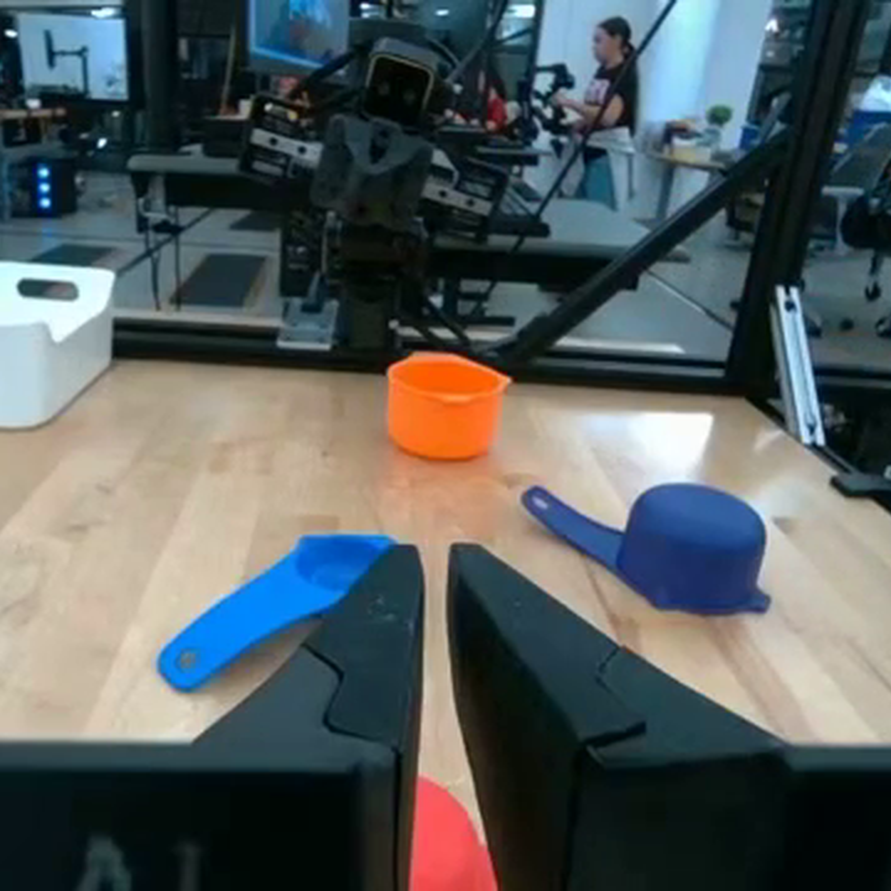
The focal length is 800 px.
### Set the gripper width for the orange cup at pixel (429, 429): how wide is it?
about 8.0 centimeters

### Tell me the distance from the camera to the orange cup at pixel (429, 429).
about 56.9 centimeters

